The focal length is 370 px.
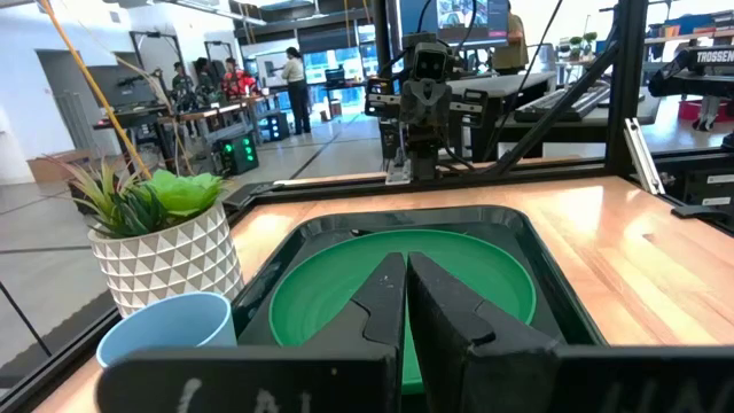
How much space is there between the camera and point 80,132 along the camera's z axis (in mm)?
5075

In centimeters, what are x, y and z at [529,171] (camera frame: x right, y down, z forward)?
(31.6, -7.6, 73.4)

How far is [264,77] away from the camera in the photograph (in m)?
5.553

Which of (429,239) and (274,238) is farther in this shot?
(274,238)

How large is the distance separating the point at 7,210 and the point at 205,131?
7.843 ft

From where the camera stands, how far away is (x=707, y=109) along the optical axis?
3.767m

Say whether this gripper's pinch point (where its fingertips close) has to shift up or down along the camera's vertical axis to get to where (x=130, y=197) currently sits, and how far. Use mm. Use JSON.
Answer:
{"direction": "up", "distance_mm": 31}

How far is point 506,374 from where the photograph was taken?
4.7 centimetres

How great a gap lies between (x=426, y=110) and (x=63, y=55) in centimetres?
615.7

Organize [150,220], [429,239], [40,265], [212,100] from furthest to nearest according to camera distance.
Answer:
[212,100] → [40,265] → [429,239] → [150,220]

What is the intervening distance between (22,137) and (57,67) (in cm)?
101.0

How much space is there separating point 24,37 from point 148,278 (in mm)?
6357

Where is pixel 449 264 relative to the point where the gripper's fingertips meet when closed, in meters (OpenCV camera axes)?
(0.084, 0.046, 0.334)

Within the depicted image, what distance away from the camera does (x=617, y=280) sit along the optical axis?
39.8 cm

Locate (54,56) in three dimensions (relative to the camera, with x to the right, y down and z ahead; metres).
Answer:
(-4.072, -1.977, 4.740)

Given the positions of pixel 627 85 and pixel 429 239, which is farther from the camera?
pixel 627 85

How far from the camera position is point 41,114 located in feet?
15.830

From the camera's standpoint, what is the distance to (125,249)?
1.127 ft

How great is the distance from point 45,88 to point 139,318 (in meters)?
6.356

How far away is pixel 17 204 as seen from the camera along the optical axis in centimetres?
438.8

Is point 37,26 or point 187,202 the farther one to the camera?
point 37,26

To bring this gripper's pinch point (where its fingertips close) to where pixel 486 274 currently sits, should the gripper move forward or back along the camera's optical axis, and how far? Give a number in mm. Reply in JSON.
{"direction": "forward", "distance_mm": 297}

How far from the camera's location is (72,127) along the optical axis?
16.490ft

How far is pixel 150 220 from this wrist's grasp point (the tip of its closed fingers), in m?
0.332

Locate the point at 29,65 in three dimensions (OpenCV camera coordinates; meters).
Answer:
(-4.335, -1.832, 4.679)

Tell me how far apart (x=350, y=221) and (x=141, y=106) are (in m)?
4.484

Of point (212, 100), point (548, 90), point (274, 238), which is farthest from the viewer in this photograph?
point (212, 100)
